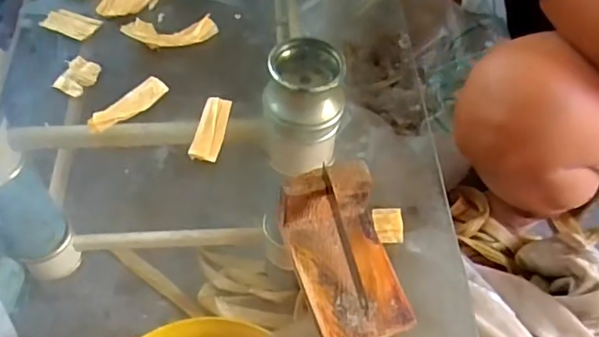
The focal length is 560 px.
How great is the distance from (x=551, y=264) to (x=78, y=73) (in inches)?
25.44

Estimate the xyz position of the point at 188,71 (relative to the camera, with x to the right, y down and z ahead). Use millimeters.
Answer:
(-99, -87, 501)

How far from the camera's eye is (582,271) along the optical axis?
2.311 ft

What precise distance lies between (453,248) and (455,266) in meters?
0.014

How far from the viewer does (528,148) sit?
21.01 inches

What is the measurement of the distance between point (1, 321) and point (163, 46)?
41.1cm

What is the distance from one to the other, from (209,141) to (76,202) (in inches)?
19.00

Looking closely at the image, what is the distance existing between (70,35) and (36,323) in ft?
1.563

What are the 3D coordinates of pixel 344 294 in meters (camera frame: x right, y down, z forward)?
(0.029, 0.082, 0.365)

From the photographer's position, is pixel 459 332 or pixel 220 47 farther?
pixel 220 47

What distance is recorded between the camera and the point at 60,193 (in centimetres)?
82.9

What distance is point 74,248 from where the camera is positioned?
0.761 m

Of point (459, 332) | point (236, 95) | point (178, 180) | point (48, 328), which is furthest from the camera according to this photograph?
point (178, 180)

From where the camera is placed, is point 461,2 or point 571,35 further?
point 461,2

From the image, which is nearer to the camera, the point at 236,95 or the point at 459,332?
the point at 459,332

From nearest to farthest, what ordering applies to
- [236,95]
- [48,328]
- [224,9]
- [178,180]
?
1. [236,95]
2. [224,9]
3. [48,328]
4. [178,180]

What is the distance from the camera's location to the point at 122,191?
875 millimetres

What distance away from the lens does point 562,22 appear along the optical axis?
1.749ft

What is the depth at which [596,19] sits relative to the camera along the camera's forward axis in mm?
508

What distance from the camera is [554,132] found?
522 millimetres

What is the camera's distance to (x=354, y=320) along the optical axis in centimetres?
35.5

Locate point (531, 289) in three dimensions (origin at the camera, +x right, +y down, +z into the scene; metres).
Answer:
(0.300, 0.157, 0.723)

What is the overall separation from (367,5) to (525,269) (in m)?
0.493
